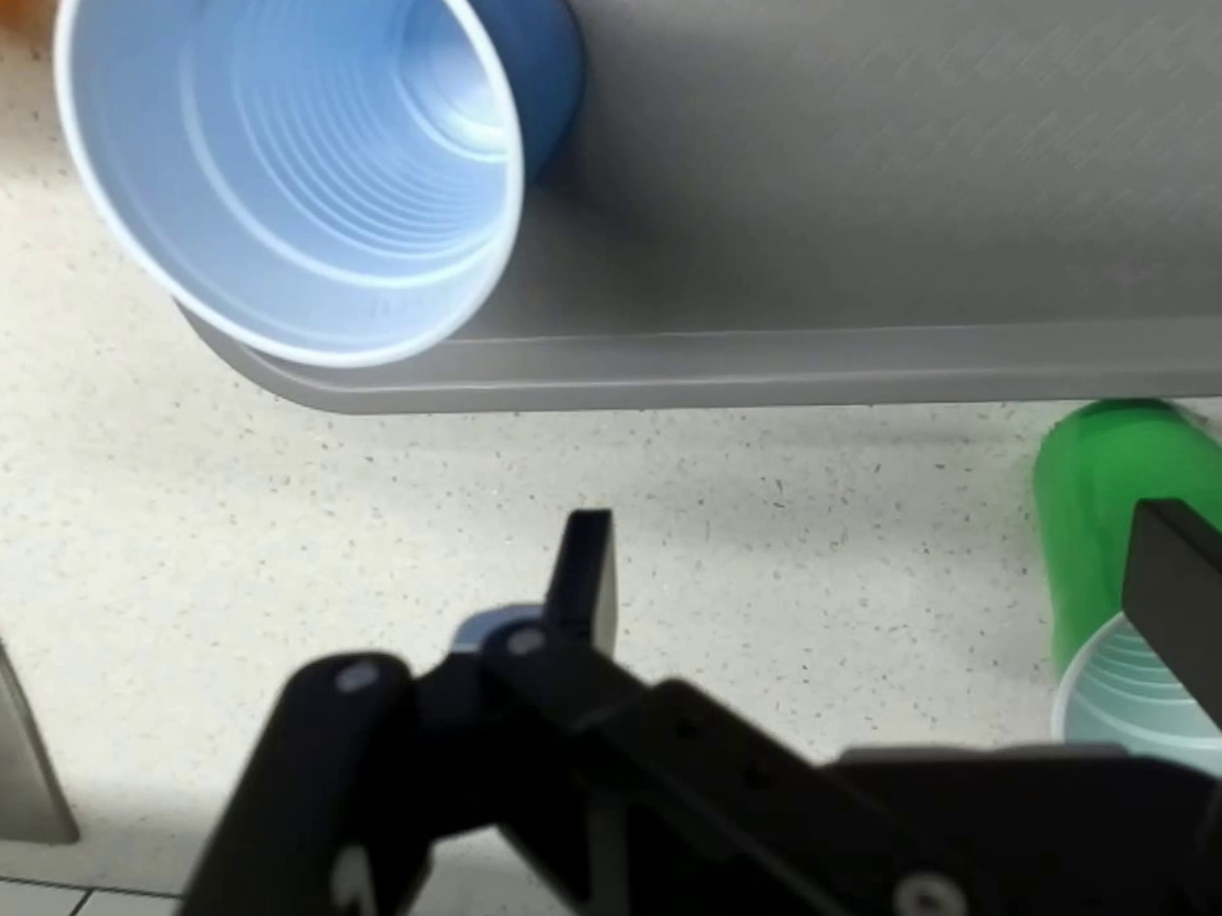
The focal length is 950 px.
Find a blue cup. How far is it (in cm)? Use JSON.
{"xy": [314, 116], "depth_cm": 24.5}
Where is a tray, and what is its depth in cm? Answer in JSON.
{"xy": [919, 186], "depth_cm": 28.8}
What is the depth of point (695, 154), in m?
0.291
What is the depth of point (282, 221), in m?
0.227
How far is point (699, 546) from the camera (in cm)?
36.4
